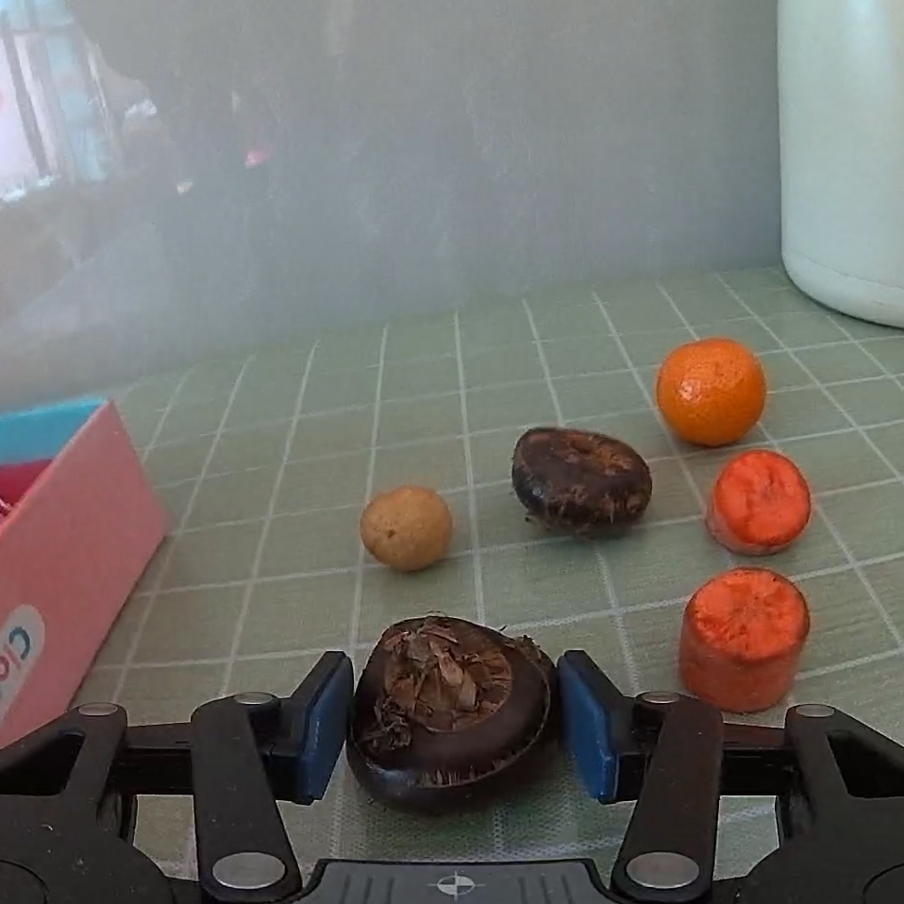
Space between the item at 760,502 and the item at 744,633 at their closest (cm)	3 centimeters
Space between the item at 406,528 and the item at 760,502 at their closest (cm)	8 centimeters
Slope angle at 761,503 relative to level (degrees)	31°
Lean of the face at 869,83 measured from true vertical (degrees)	6°
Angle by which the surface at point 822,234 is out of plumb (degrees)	1°
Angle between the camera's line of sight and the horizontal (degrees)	33°
